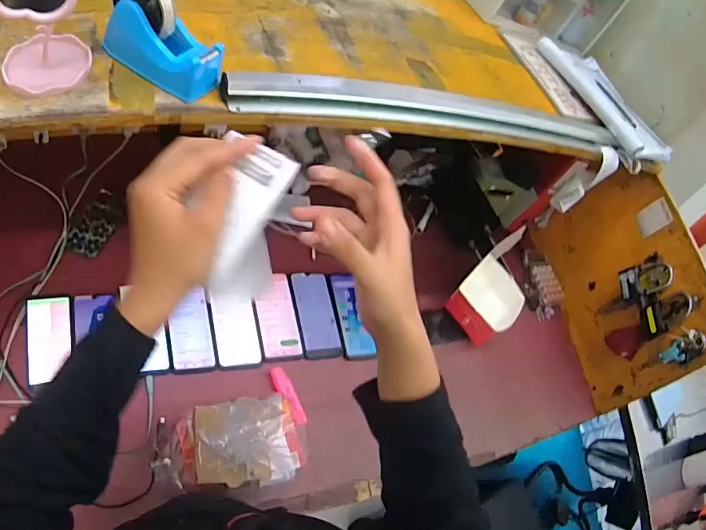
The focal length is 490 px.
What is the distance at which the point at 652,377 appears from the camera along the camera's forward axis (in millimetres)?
981

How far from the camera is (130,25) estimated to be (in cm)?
42.8

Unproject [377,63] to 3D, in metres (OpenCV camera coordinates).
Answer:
(0.045, -0.273, 0.637)

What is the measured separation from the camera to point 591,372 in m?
1.11

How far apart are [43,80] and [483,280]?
0.89 m

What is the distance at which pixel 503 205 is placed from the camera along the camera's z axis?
1157 millimetres

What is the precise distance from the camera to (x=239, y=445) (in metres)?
0.52

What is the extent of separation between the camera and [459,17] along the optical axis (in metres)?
0.84

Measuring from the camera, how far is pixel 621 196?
3.375 ft

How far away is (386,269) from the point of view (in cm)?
37.9

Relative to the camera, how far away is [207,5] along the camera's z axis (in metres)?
0.57

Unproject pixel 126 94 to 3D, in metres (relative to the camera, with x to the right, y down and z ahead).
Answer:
(-0.224, -0.182, 0.448)

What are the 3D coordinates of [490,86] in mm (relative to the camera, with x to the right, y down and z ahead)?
(238, -287, 752)

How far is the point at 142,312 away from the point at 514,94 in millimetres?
707

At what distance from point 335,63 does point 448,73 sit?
205 mm

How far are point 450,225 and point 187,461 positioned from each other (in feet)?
2.41

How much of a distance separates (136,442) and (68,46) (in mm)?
567

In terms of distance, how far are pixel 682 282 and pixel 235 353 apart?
94.5cm
